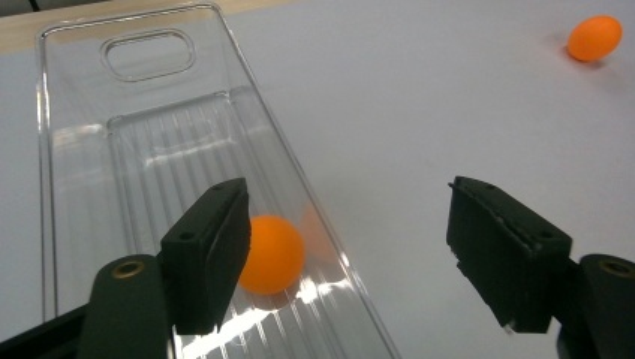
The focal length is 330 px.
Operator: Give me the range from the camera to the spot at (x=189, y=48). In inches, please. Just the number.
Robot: 8.9
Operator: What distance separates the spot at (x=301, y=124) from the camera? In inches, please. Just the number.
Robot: 10.0
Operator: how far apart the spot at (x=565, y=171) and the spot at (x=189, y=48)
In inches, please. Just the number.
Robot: 11.6
